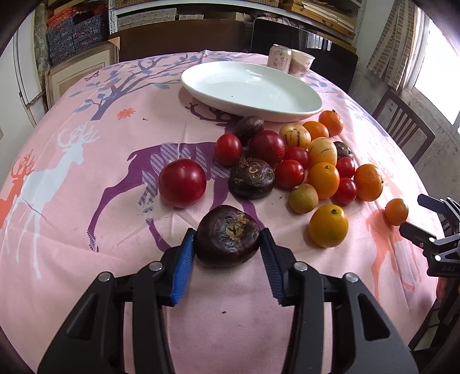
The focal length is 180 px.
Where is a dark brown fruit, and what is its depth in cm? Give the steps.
Pixel: (227, 234)
Edges: (195, 234), (258, 238)
Size in the image = sqrt((258 - 195)^2 + (238 - 234)^2) = 63 px
Actual size: about 4.1 cm
Distance = focal length * actual size / size in the image = 180 * 4.1 / 63 = 11.7 cm
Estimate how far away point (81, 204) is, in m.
0.137
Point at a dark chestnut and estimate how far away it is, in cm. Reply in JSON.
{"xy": [249, 125], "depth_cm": 17.4}
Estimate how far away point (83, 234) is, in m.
0.120
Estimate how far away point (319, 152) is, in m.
0.172
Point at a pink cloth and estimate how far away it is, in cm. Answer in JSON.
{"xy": [101, 148], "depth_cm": 18.3}
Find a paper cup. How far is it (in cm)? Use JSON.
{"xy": [301, 62], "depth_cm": 37.2}
